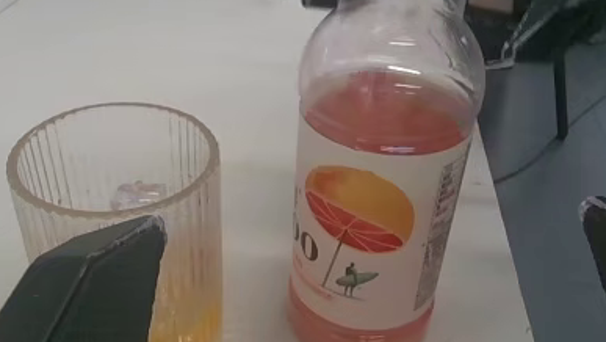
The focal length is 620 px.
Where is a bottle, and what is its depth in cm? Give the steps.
Position in the image: (392, 68)
Edges: (299, 84), (483, 93)
Span in pixels = √((483 - 299)² + (93 - 84)²) = 184 px
Physical span ≈ 6.0 cm
Distance from the camera = focal length · physical span / span in pixels = 620 · 6.0 / 184 = 20.2 cm
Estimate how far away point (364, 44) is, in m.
0.191
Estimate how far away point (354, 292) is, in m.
0.224
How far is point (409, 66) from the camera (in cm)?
19.1
